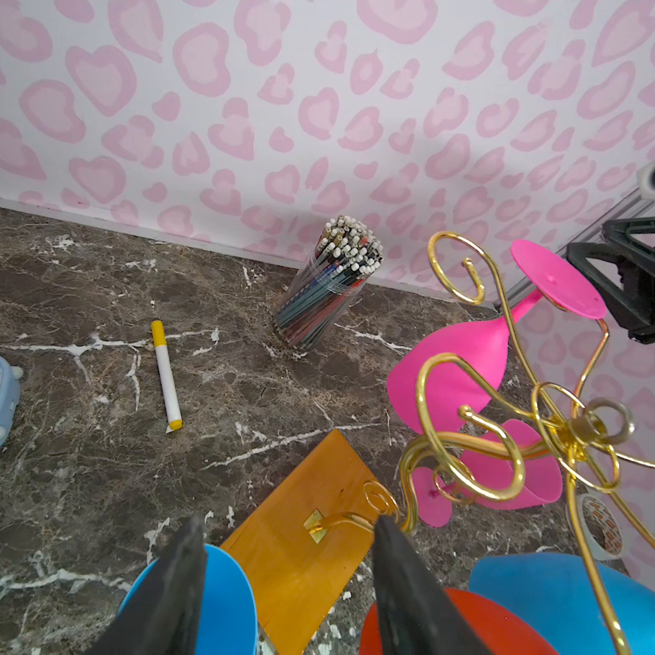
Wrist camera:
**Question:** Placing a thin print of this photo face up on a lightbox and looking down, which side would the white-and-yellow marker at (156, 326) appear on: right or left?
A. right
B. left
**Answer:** B.

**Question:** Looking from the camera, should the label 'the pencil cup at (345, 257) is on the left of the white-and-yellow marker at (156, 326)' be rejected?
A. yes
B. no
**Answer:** A.

